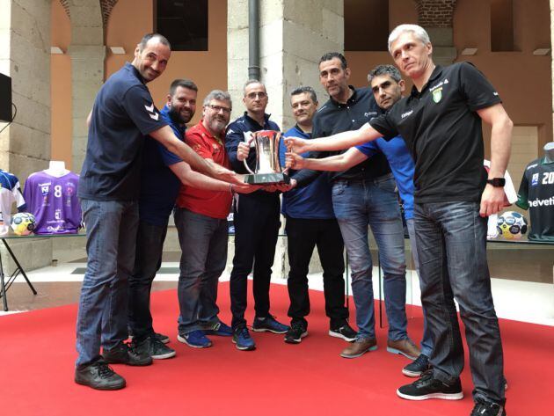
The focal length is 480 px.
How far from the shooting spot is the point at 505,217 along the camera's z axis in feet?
12.7

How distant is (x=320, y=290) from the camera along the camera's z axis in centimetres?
583

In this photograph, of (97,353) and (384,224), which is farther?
(384,224)

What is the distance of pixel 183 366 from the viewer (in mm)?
3051

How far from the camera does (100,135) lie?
2.76 meters

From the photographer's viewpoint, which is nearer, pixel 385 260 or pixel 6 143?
pixel 385 260

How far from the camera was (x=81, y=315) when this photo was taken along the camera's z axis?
8.95 ft

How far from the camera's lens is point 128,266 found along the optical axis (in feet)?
10.0

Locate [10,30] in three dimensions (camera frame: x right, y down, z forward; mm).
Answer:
(-3961, -2636, 7129)

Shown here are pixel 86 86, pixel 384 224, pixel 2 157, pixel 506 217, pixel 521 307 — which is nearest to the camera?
pixel 384 224

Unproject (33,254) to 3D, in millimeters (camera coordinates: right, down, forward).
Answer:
(-4024, 771, 7949)

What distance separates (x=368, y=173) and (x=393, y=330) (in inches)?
42.8

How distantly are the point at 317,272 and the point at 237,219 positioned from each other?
13.4 feet

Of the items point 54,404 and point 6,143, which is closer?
point 54,404

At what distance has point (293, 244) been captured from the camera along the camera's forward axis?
3.73 m

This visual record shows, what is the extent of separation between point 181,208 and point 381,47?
12.1 m

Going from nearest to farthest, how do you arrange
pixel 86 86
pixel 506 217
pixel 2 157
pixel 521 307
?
pixel 506 217 < pixel 521 307 < pixel 2 157 < pixel 86 86

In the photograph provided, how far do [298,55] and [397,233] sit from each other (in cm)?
461

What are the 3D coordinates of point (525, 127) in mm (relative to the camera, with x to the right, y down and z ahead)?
(6994, -2278, 13523)

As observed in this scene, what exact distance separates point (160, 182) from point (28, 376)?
1.42 m

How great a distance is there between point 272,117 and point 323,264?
12.2 feet

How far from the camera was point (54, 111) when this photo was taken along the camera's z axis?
12461 mm

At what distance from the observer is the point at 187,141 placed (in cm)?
352
